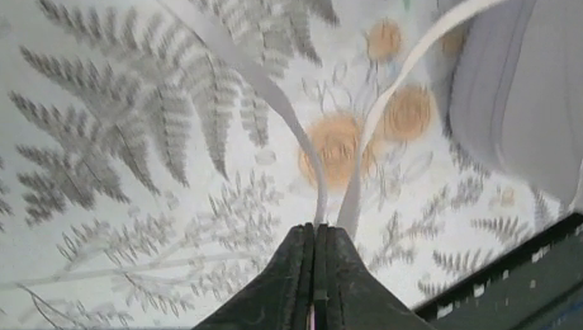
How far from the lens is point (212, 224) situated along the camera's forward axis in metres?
0.257

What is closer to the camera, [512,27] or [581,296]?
[512,27]

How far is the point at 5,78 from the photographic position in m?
0.211

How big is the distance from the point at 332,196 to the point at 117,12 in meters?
0.129

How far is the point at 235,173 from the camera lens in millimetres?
253

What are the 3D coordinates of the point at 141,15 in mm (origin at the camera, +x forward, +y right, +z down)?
(218, -58, -58)

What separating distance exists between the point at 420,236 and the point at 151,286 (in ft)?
0.475

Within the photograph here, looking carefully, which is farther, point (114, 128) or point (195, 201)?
point (195, 201)

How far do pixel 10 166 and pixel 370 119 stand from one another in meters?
0.155

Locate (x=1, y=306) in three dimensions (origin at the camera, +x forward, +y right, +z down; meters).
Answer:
(0.239, -0.123, 0.060)

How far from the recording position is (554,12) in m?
0.210

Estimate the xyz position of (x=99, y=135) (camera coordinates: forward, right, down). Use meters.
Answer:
(0.228, -0.078, -0.012)

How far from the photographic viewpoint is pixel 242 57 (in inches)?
9.18

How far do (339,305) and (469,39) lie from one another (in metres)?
0.211

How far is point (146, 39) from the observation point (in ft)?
0.728

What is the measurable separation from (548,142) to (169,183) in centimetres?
16.3

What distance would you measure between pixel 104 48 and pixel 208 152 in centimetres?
6.0

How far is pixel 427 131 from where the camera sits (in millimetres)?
280

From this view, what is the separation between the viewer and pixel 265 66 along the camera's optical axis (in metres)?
0.241

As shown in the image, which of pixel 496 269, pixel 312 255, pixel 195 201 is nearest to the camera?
pixel 312 255

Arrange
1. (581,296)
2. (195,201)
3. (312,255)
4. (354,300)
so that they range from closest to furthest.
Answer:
(354,300) → (312,255) → (195,201) → (581,296)

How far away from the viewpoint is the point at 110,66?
22.1 cm

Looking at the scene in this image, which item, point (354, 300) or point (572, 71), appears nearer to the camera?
point (354, 300)
